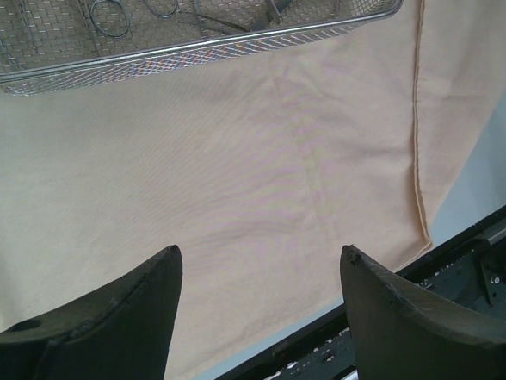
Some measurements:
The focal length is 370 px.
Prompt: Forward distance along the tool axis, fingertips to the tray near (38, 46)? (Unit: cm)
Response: 18.6

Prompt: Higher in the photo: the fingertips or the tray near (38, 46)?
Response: the tray near (38, 46)

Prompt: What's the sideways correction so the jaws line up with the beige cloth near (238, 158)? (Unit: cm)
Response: left: 2.1

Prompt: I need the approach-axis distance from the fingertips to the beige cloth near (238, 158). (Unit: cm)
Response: 17.0

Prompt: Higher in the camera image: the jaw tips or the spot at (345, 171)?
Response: the spot at (345, 171)

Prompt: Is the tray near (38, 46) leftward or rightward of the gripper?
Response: left

